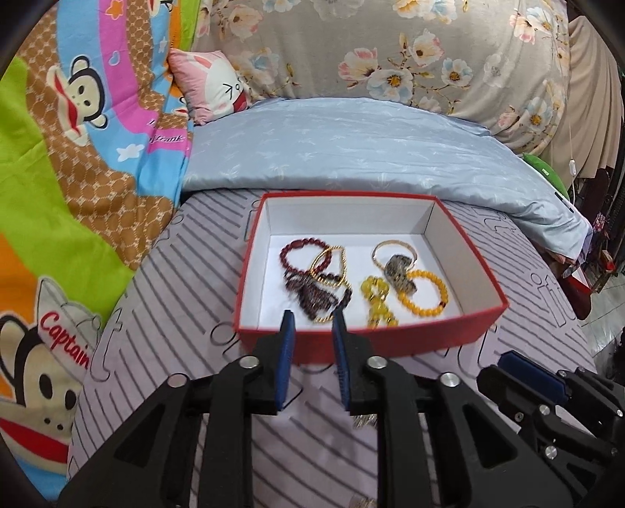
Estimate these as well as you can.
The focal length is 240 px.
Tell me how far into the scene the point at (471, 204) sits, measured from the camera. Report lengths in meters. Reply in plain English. Looking through the camera, the point at (471, 204) is about 0.401 metres away.
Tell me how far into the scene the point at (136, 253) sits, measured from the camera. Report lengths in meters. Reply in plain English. Looking through the camera, the point at (136, 253) is about 0.327 metres away.
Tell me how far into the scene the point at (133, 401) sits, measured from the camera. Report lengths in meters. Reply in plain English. Looking through the camera, the point at (133, 401) is about 0.145 metres away.
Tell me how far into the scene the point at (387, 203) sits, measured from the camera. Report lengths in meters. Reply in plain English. Looking through the camera, the point at (387, 203) is about 0.294 metres away.
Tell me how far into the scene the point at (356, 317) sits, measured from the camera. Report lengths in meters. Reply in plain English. Looking through the camera, the point at (356, 317) is about 0.230 metres away.
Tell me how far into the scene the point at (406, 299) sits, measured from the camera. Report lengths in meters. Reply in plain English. Looking through the camera, the point at (406, 299) is about 0.239 metres away.
